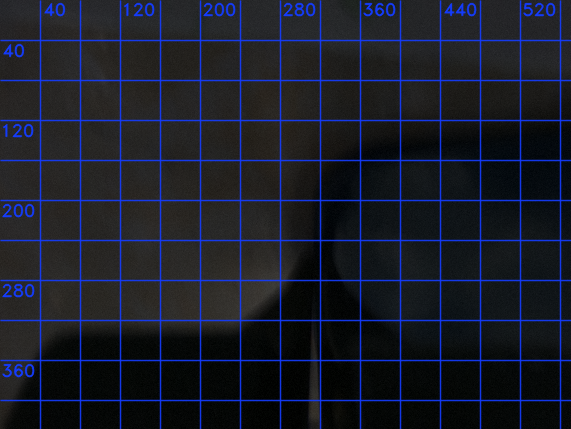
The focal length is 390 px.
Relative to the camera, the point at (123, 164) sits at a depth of 11.7 cm.
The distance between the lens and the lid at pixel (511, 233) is 14.3 cm.
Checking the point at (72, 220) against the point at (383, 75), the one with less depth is the point at (383, 75).
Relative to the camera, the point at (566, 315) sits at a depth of 18.3 cm.
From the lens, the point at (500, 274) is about 15.9 cm away.
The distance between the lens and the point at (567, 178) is 12.7 cm.
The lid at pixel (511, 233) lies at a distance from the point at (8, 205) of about 17.4 cm.
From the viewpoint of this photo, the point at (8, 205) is 12.4 cm away.
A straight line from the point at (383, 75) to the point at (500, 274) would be 10.8 cm long.
